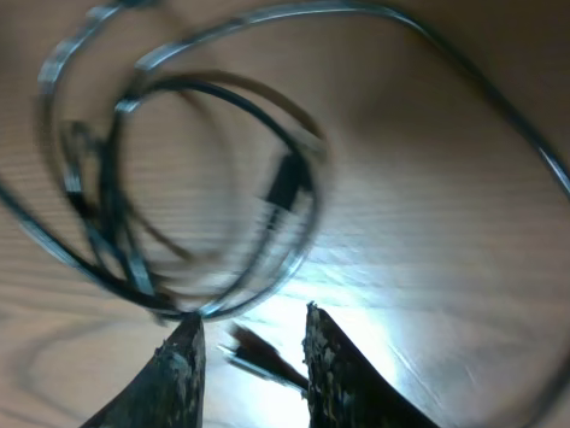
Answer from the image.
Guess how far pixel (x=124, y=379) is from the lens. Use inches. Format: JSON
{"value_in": 8.4}
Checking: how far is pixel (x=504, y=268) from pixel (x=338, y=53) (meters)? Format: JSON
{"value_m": 0.105}
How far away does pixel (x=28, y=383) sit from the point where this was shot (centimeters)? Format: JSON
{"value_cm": 23.2}
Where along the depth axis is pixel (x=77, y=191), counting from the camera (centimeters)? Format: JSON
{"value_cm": 19.6}
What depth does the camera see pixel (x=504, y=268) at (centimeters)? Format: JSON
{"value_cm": 15.9}
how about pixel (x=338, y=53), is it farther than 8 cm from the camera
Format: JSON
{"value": true}
